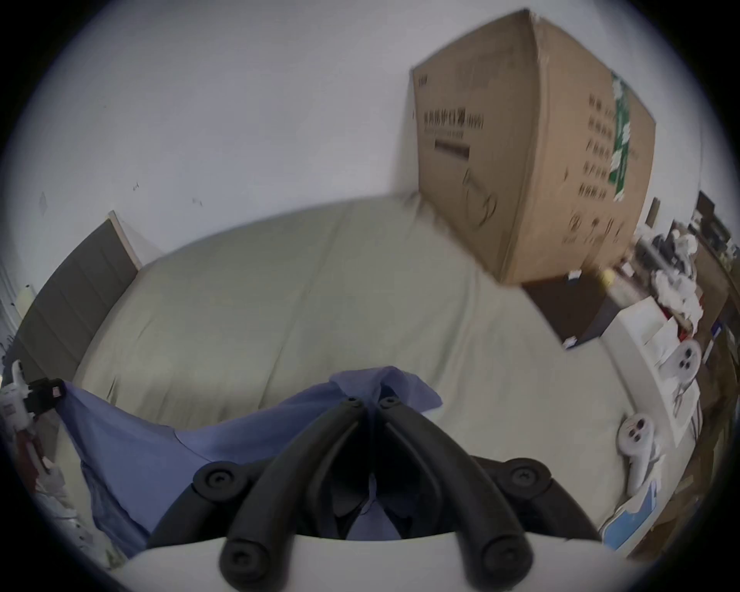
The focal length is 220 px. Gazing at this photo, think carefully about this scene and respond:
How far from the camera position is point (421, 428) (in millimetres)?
69

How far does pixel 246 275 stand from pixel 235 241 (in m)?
0.28

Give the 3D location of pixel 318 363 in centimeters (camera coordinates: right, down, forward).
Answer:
(-7.3, 9.6, 30.0)

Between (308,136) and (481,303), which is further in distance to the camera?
(308,136)

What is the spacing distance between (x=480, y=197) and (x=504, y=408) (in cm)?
39.4

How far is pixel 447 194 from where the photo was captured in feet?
1.81

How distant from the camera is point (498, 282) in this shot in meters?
0.39

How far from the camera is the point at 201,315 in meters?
0.40

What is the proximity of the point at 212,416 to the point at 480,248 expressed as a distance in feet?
1.93

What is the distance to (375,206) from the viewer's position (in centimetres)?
71.9

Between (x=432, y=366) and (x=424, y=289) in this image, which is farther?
(x=424, y=289)

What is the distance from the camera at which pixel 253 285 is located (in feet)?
1.49

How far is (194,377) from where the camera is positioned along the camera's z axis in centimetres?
28.6

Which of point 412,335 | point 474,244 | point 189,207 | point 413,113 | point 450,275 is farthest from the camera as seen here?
point 189,207

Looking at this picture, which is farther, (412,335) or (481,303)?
(481,303)

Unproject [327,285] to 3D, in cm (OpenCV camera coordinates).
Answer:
(-8.4, -2.1, 42.4)

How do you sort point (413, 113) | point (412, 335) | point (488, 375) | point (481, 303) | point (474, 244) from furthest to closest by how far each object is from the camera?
point (413, 113) → point (474, 244) → point (481, 303) → point (412, 335) → point (488, 375)

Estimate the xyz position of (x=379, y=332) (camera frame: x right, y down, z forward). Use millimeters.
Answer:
(14, 55, 331)

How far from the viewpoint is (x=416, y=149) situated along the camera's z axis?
70.7 cm

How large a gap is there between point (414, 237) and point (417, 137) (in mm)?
474

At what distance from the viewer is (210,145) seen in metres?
0.56

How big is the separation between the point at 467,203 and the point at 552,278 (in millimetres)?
265

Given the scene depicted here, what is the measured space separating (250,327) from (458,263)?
0.43m
